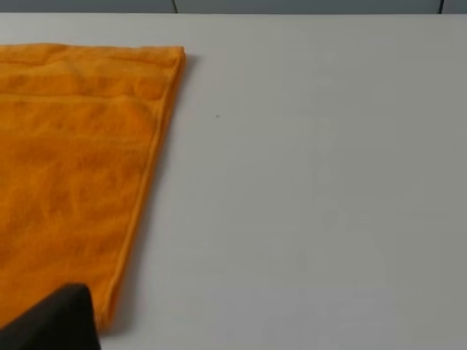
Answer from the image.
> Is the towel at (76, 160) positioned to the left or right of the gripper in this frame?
left
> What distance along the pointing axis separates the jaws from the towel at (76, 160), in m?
0.364 m
